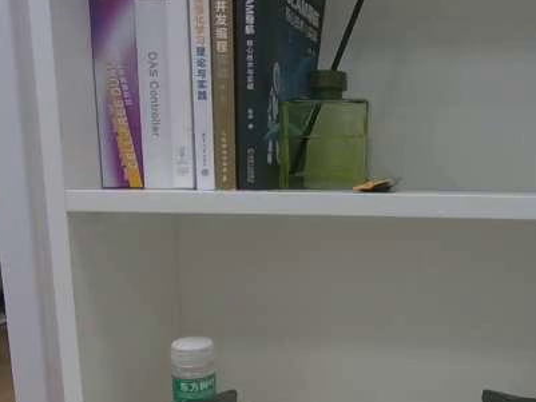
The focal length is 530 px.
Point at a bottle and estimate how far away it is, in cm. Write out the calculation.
Position in the image: (193, 353)
Edges: (171, 372), (214, 370)
Size in pixels = sqrt((214 - 171)^2 + (372 - 370)^2) = 43 px
True size ≈ 3.9 cm
Depth = focal length * true size / size in pixels = 530 * 3.9 / 43 = 48.1 cm
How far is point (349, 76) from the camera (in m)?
0.632
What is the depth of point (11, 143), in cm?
69.4
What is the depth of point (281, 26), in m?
0.506
